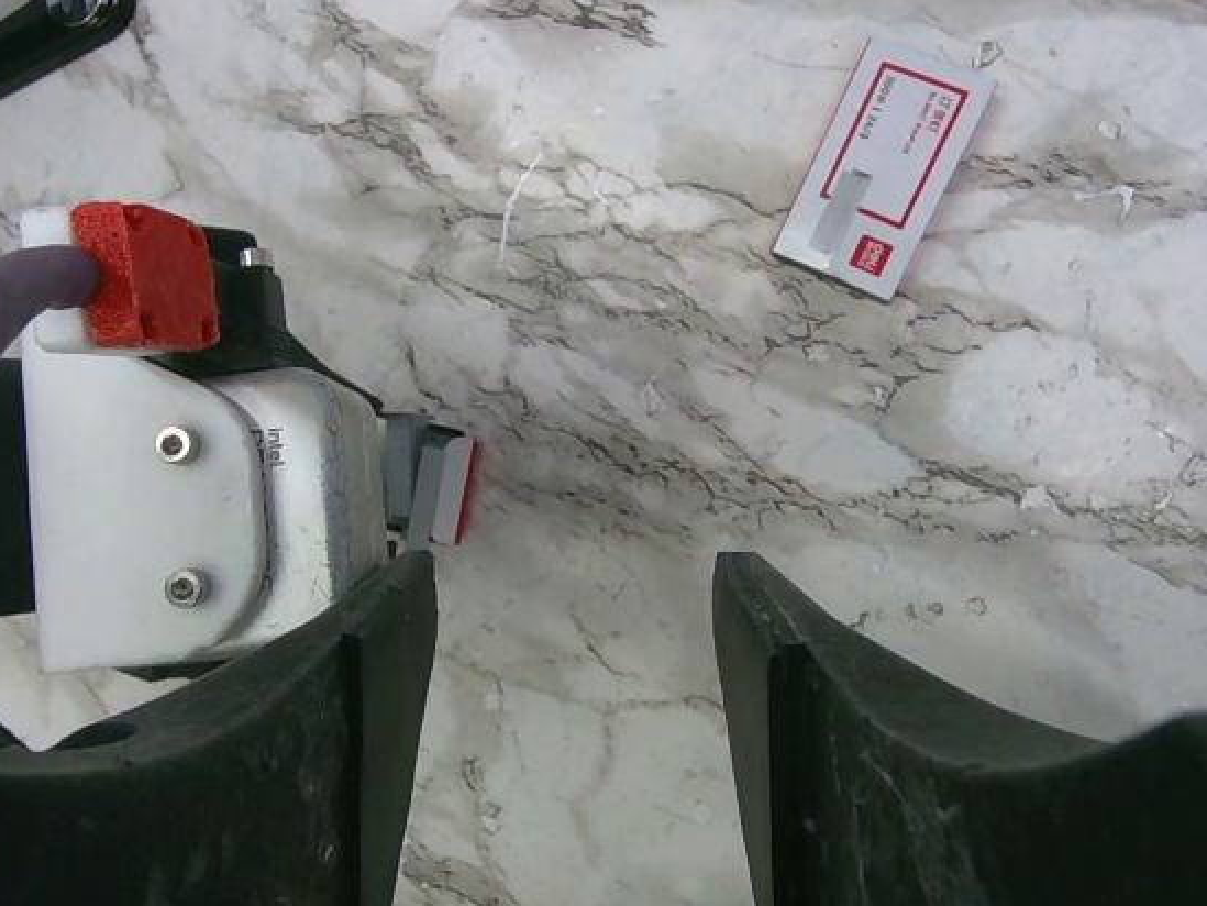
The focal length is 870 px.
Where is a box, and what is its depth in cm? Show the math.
Pixel: (909, 113)
Edges: (834, 276), (933, 60)
Size in pixels = √((933 - 834)² + (276 - 60)²) = 238 px
Actual size ≈ 6.8 cm
Distance = focal length · actual size / size in pixels = 870 · 6.8 / 238 = 24.9 cm
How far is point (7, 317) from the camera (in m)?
0.092
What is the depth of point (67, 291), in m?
0.100
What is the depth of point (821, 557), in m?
0.277
